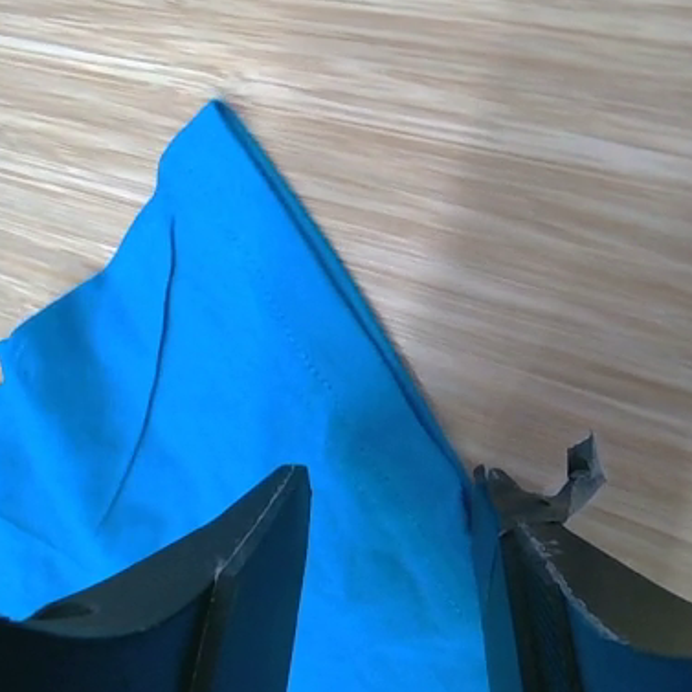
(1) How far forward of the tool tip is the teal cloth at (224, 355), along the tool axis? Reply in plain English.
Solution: Roughly 3.5 cm.
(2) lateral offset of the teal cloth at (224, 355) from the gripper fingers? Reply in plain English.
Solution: My estimate is 3.9 cm left.
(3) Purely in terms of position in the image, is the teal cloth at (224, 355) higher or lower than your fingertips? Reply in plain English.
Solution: The teal cloth at (224, 355) is higher in the image.
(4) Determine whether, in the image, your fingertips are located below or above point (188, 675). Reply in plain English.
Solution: In the image, the fingertips are above point (188, 675).
